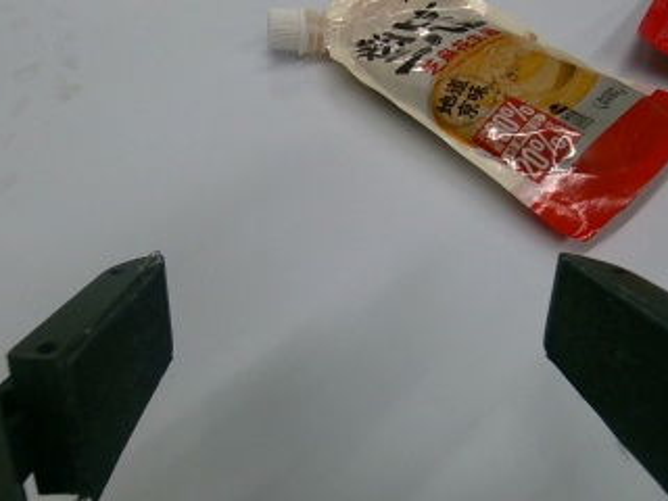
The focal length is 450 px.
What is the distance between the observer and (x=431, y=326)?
0.144 m

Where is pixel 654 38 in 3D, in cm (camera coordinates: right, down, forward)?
(13.5, -9.0, 19.8)

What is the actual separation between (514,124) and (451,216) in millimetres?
41

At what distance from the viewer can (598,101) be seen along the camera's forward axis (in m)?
0.172

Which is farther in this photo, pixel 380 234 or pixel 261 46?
pixel 261 46

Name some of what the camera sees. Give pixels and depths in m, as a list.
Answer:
- spouted sauce pouch (481, 94): 0.176 m

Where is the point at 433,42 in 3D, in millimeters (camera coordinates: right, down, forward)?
(42, -90, 197)

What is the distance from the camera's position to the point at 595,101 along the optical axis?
172mm

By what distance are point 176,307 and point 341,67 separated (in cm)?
13.4

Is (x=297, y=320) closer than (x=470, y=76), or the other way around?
(x=297, y=320)

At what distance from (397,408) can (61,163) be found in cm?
16.0

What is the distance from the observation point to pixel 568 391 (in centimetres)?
13.4

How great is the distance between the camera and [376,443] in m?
0.125

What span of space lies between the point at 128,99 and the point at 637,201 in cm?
21.2

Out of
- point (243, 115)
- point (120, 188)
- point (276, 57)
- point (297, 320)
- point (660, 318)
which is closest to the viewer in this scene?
point (660, 318)

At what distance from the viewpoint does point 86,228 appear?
16.2 centimetres

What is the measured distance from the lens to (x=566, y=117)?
0.168 metres

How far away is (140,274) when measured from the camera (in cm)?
8.3
